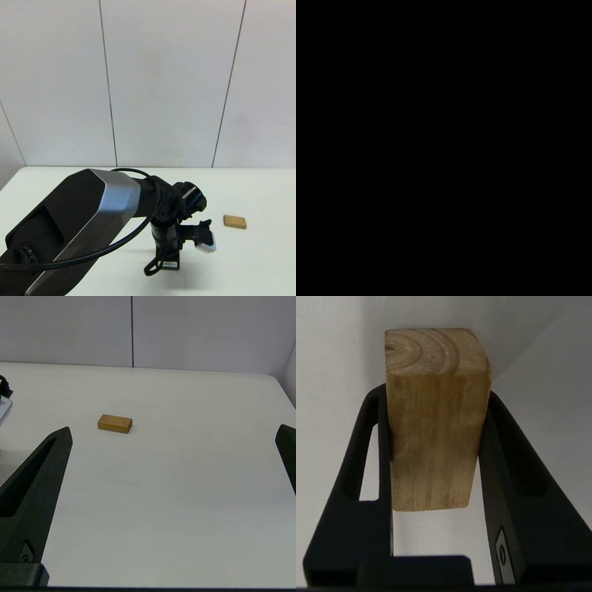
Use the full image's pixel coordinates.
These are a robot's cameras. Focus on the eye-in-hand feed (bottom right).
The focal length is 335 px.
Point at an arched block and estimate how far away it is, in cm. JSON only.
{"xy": [436, 426], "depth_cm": 9.1}
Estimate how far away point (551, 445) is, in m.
0.14
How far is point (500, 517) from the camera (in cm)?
7.3
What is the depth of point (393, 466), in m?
0.10
